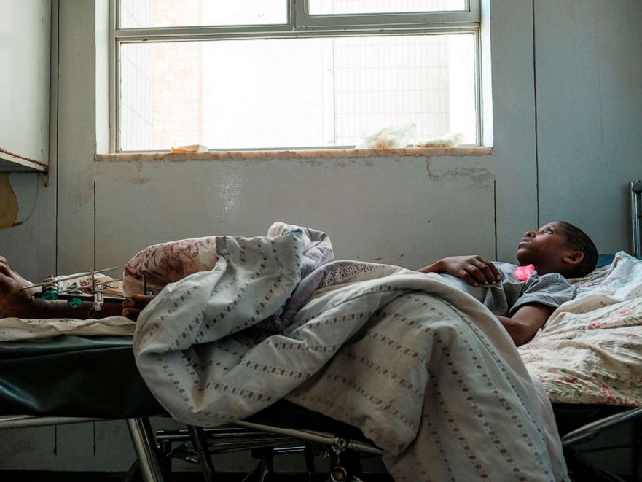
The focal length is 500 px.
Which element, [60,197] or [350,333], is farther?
[60,197]

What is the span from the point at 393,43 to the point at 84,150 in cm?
133

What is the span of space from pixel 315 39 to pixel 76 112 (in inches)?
39.9

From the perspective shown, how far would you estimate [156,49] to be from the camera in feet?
6.96

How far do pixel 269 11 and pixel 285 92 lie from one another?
0.34 m

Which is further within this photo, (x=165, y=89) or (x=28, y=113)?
(x=165, y=89)

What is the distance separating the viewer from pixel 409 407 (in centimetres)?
70

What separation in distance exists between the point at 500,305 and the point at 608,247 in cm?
77

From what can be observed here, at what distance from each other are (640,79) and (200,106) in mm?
1740

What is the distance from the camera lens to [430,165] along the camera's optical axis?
1.88 metres

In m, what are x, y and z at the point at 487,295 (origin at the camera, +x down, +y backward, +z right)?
(0.16, -1.43, 0.47)

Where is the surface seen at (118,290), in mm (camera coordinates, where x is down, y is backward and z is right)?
(138, -1372, -567)

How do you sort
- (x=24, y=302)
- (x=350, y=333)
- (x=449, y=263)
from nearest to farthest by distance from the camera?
(x=350, y=333)
(x=24, y=302)
(x=449, y=263)

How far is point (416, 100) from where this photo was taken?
2.12 m

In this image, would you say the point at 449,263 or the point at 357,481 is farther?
the point at 449,263

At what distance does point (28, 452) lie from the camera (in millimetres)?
1791

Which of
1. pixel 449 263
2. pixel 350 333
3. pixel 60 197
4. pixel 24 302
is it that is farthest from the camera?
pixel 60 197

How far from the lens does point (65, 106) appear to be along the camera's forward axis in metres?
1.90

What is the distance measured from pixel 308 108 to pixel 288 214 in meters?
0.53

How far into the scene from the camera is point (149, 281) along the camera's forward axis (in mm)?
1010

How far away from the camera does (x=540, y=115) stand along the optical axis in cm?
191

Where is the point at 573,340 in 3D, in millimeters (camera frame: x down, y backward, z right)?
(207, -1052, 526)

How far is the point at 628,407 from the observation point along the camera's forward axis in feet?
2.99
